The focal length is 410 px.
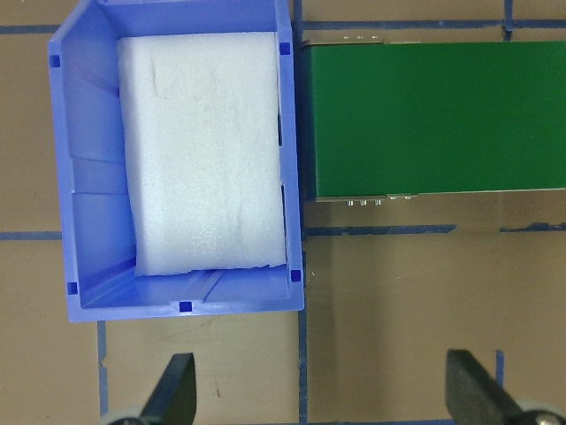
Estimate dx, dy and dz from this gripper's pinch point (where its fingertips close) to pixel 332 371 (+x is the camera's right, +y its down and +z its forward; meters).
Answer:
(0.044, 0.133, 0.335)

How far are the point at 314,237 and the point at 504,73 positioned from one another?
0.862 feet

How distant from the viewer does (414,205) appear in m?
0.486

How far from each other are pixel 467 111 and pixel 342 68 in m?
0.133

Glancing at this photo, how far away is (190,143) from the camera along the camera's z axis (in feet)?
1.466

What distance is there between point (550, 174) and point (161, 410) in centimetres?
43.9

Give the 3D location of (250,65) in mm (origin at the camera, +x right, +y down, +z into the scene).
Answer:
(-38, -160, 444)

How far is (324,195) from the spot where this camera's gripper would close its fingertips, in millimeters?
263

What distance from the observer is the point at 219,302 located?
347 millimetres

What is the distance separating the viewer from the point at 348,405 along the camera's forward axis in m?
0.498

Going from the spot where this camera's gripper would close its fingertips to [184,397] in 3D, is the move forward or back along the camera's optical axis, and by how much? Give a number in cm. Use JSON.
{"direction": "back", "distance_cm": 2.9}

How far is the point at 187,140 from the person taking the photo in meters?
0.447

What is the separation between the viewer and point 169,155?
0.447 meters

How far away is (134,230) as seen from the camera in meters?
0.451

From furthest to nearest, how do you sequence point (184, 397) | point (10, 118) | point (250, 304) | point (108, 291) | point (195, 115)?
point (10, 118) → point (195, 115) → point (108, 291) → point (250, 304) → point (184, 397)

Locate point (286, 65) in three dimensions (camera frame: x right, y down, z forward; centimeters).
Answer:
(0.1, -12.3, 33.9)

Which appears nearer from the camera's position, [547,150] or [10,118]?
[547,150]

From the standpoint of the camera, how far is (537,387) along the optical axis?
50.2 cm

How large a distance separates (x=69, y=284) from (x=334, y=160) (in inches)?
10.47

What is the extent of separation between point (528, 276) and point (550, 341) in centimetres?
8.6

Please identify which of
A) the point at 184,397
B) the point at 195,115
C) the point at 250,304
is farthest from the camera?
the point at 195,115

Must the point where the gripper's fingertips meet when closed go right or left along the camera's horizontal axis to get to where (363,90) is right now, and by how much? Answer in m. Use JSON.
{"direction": "right", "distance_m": 0.066}

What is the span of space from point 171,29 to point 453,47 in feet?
0.960

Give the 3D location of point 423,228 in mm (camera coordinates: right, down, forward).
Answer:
(164, 18, 488)

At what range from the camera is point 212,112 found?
446mm

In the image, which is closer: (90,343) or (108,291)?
(108,291)
